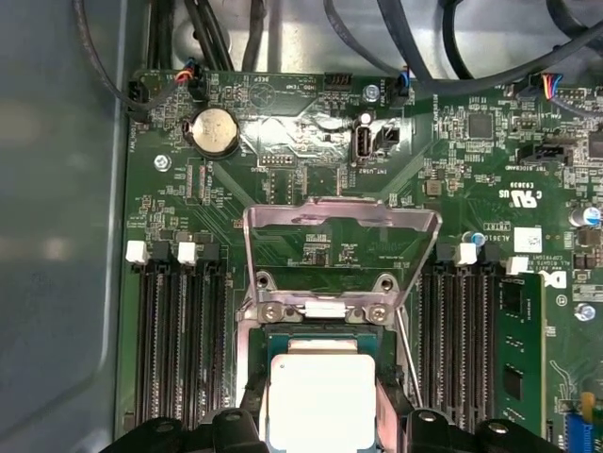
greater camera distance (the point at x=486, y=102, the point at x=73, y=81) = The point at x=486, y=102
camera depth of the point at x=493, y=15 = 0.192 metres
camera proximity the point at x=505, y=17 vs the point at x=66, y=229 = The point at x=66, y=229
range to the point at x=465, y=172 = 0.173 metres
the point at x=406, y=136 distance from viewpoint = 0.174 metres
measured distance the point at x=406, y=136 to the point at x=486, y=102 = 0.043 metres
